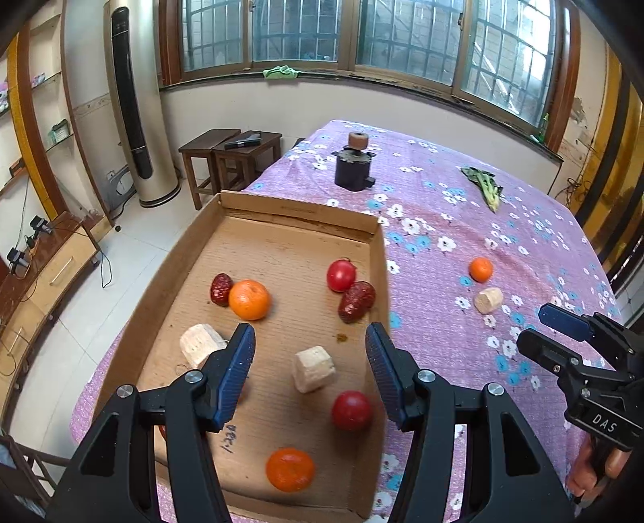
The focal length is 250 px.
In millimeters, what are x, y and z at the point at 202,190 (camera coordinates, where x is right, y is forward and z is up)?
(-710, 1486, 489)

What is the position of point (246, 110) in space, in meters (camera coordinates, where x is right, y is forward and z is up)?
(-0.397, 1.316, 0.966)

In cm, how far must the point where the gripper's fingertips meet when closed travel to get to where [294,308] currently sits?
10.1

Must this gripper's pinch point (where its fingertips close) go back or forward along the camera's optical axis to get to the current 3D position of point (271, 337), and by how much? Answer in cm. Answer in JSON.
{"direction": "forward", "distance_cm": 7.7}

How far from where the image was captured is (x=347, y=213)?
281 mm

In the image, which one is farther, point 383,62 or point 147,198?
point 147,198

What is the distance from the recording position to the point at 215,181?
53.68 inches

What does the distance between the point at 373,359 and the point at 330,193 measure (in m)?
0.31

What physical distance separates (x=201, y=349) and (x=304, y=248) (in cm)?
16.5

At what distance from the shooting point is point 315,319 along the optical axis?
0.739 feet

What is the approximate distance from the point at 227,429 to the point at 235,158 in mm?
1297

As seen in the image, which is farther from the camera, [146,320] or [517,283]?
[517,283]

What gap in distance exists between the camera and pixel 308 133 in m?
1.33

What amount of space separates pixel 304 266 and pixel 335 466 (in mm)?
198

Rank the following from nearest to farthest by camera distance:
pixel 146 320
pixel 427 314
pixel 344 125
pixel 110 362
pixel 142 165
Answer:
pixel 110 362 < pixel 146 320 < pixel 427 314 < pixel 344 125 < pixel 142 165

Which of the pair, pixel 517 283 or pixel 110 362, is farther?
pixel 517 283

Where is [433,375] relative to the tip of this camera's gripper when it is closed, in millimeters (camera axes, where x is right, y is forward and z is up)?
(44, -56, -5)

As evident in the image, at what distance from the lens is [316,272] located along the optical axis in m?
0.26

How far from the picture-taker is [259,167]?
1.57 meters

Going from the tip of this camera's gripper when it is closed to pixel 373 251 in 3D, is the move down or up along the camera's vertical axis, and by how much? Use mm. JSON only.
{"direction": "up", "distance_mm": 49}

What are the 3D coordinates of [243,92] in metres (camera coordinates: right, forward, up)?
(-0.407, 1.230, 1.058)

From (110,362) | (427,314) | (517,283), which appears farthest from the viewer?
(517,283)

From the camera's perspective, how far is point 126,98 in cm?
97.3

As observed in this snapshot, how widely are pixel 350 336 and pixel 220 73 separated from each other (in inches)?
71.99

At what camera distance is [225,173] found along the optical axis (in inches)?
52.99

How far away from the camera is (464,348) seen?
8.27 inches

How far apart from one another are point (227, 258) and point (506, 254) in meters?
0.38
